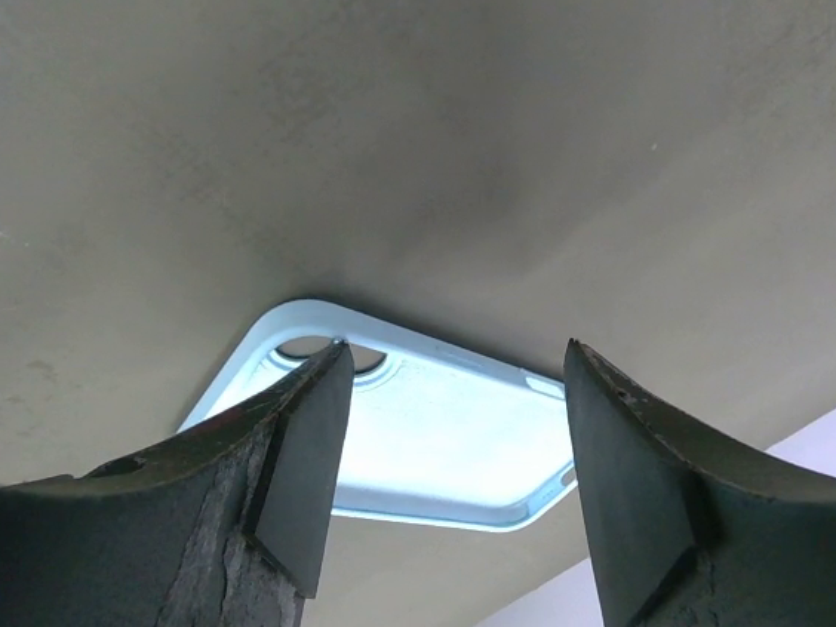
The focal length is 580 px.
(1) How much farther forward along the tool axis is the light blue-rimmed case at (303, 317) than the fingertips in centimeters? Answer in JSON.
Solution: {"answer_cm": 0.6}
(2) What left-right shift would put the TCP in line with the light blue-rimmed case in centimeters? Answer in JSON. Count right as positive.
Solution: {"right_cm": -3.9}
